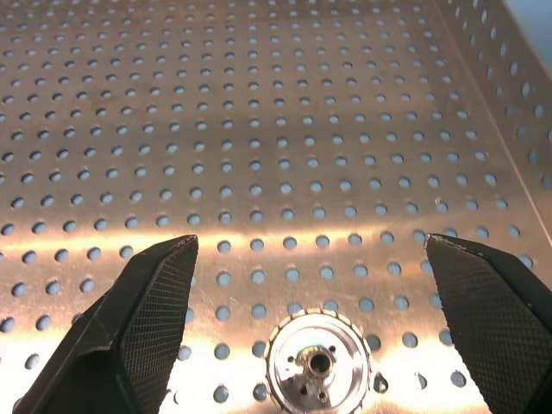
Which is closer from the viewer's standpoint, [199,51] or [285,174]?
[285,174]

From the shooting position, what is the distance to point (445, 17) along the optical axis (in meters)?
0.31

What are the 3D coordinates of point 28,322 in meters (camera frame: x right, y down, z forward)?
(-0.138, 0.066, 0.193)

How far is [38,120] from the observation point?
264 mm

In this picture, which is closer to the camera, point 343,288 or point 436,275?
point 436,275

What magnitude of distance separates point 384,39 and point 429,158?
0.420ft

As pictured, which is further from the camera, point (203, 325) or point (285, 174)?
point (285, 174)

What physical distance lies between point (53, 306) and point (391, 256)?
203 millimetres

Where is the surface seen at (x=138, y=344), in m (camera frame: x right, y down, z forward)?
(-0.025, 0.026, 0.065)

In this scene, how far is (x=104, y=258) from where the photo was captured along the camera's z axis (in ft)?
0.70

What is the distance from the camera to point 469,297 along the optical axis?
0.270 ft

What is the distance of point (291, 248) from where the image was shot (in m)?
0.21

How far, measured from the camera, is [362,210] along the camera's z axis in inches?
8.88

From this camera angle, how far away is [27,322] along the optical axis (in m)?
0.19

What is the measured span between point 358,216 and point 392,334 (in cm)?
7.4

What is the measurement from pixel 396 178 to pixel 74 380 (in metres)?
0.22

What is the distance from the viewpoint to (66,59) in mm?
299
